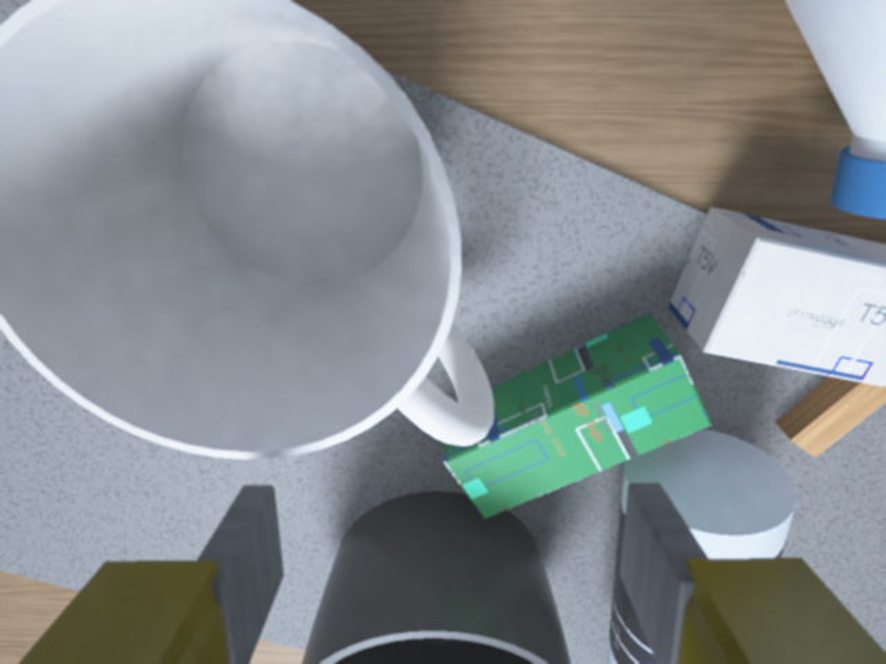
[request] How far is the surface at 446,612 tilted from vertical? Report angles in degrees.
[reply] 1
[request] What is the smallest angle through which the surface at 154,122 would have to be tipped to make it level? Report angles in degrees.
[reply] 83
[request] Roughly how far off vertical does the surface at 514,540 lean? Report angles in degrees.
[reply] 6
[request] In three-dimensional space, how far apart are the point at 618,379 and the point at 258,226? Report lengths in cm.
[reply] 12.2
